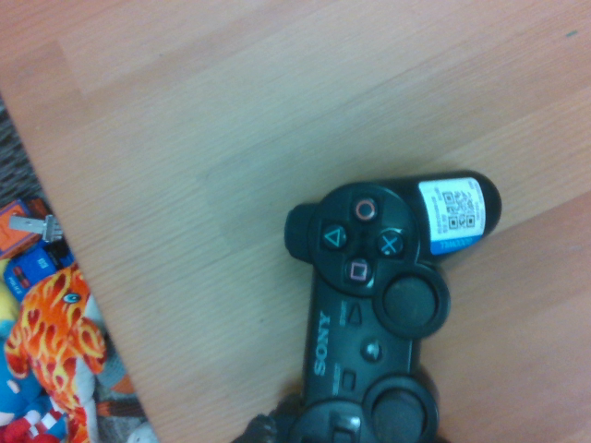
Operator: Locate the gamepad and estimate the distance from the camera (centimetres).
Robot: (379,314), 21 cm
